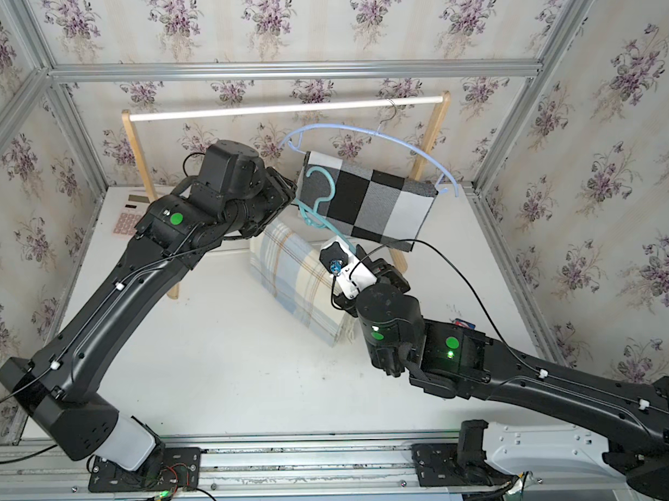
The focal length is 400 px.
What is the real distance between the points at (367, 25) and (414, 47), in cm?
13.2
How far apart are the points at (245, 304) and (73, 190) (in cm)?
59.7
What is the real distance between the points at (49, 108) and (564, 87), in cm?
125.0
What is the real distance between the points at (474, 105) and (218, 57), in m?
0.689
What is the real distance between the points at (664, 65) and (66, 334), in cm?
103.9
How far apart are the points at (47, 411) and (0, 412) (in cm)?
59.4
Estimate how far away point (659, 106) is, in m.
0.722
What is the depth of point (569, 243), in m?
0.931
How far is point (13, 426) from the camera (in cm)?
84.3
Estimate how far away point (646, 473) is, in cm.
42.4
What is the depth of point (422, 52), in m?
0.969
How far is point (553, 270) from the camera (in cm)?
97.4
